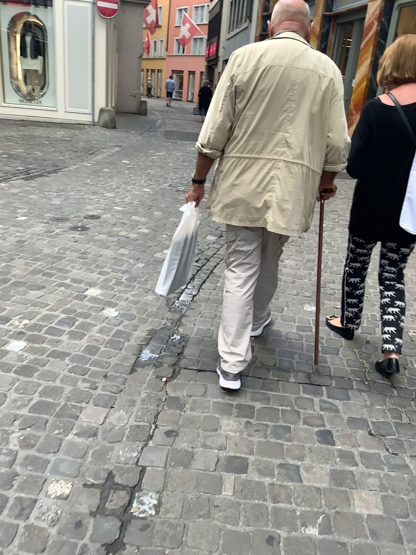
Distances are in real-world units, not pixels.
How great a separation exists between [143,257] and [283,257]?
117 centimetres

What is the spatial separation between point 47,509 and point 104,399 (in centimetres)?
57

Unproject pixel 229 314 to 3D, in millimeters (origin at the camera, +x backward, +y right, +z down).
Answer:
(-2098, 102, 194)

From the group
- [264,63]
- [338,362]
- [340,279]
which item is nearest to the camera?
[264,63]

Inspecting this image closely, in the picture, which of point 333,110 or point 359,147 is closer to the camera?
point 333,110

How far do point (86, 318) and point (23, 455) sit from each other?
1.05m

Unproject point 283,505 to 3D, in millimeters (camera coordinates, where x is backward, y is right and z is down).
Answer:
(-1539, 255, 777)

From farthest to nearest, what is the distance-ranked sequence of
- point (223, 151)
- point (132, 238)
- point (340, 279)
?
point (132, 238) > point (340, 279) > point (223, 151)

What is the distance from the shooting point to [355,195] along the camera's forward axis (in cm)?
216

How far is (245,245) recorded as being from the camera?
2.08 metres

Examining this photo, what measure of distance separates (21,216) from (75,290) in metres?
1.71

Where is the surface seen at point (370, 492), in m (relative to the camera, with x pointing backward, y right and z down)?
(-1.60, 0.57, 0.76)

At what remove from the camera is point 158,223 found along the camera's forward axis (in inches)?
176

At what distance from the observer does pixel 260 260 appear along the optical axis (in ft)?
6.91

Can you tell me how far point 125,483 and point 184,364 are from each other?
0.78 metres

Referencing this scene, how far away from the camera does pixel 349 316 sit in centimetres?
247

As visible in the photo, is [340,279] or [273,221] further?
[340,279]

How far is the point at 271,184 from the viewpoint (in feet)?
6.19

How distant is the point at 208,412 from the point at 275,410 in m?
0.29

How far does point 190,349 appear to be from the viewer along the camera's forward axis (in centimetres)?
245

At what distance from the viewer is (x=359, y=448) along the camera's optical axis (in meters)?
1.79

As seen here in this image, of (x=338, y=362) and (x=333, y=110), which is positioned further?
(x=338, y=362)

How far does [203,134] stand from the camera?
1.94 metres
